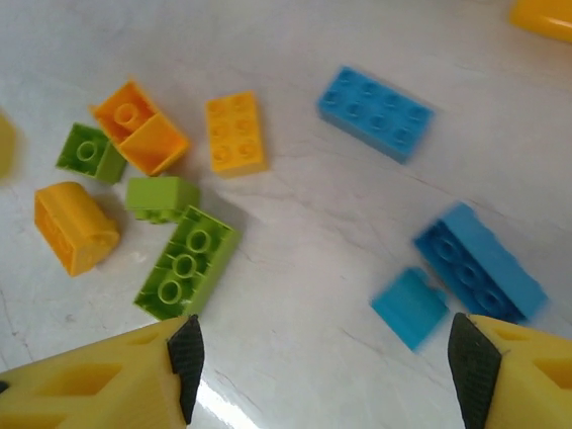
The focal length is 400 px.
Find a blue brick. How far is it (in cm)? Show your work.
Location: (358, 104)
Opposite edges: (328, 87), (421, 139)
Size in the image = √((421 − 328)² + (139 − 87)²) = 107 px
Physical size ≈ 6.4 cm
Distance from the camera = focal length × physical size / size in the image = 400 × 6.4 / 107 = 23.9 cm
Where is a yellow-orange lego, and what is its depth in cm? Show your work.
Location: (71, 221)
Opposite edges: (50, 186), (99, 260)
Size in the image = √((99 − 50)² + (260 − 186)²) = 89 px
Physical size ≈ 5.3 cm
Distance from the camera = focal length × physical size / size in the image = 400 × 5.3 / 89 = 23.8 cm
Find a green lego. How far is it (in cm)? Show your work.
Location: (180, 282)
Opposite edges: (162, 254), (214, 284)
Size in the image = √((214 − 162)² + (284 − 254)²) = 60 px
Physical size ≈ 3.5 cm
Distance from the camera = focal length × physical size / size in the image = 400 × 3.5 / 60 = 23.3 cm
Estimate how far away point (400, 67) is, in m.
0.260
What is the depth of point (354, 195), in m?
0.243
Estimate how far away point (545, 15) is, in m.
0.221
